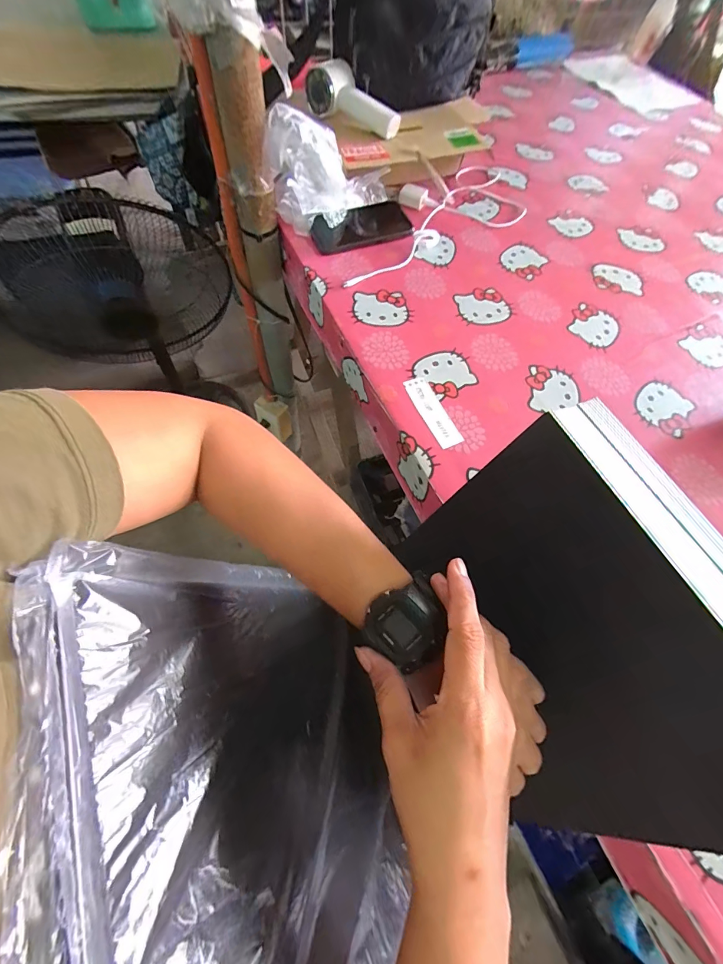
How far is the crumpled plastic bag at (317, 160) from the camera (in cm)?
56.9
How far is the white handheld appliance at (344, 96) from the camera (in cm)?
62.2
